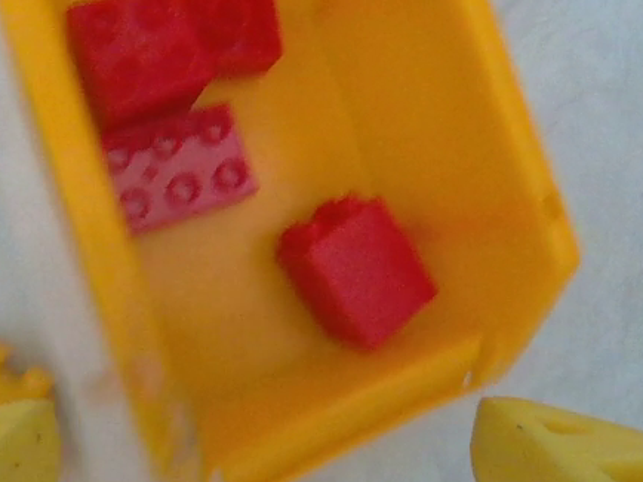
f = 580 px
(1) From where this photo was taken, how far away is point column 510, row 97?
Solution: 15.7cm
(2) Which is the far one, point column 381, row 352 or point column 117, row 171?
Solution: Point column 381, row 352
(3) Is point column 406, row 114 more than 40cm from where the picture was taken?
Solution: No
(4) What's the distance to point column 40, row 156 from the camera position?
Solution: 11.0cm
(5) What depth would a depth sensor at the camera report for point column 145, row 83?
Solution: 15.4cm
